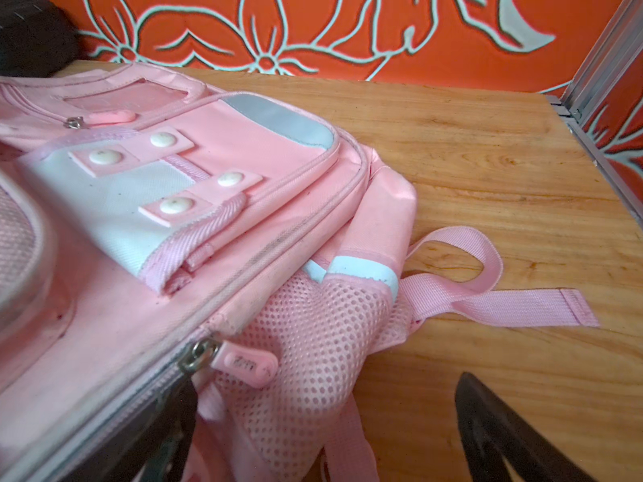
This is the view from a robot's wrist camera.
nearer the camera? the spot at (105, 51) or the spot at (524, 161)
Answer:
the spot at (524, 161)
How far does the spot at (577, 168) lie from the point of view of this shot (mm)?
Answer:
approximately 267 mm
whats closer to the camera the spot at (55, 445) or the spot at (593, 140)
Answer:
the spot at (55, 445)
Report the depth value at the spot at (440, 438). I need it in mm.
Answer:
approximately 141 mm
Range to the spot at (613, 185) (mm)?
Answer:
approximately 254 mm
